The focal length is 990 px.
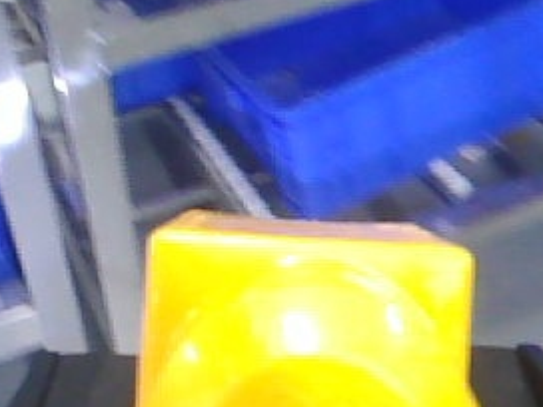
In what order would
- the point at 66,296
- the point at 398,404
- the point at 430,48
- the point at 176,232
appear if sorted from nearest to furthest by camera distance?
1. the point at 398,404
2. the point at 176,232
3. the point at 66,296
4. the point at 430,48

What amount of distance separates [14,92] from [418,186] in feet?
2.03

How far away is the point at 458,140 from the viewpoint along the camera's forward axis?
1.22 meters

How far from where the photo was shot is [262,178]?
1247mm

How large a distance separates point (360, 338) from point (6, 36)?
2.185ft

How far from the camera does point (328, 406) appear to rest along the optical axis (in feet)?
0.29

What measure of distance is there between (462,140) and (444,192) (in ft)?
0.23

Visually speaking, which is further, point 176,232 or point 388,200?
point 388,200

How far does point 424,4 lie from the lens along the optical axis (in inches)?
57.28

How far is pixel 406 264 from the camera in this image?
0.10 meters

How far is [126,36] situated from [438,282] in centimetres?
67.1

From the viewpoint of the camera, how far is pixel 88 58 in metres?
0.75

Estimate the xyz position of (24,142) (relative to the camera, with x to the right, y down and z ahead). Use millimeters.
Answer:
(-194, -48, 781)

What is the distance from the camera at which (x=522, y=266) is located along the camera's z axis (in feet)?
4.83

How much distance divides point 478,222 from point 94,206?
1.652 feet

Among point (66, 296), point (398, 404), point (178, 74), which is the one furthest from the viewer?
point (178, 74)

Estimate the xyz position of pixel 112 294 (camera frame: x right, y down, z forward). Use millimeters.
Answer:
(-150, 85, 939)

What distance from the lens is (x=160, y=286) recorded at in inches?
4.14

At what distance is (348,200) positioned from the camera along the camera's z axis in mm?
1182

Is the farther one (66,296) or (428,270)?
(66,296)

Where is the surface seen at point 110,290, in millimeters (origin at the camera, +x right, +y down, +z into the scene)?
(-151, 81, 935)

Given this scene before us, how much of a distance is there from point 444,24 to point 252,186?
0.42 metres

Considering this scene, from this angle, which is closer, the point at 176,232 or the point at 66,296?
the point at 176,232
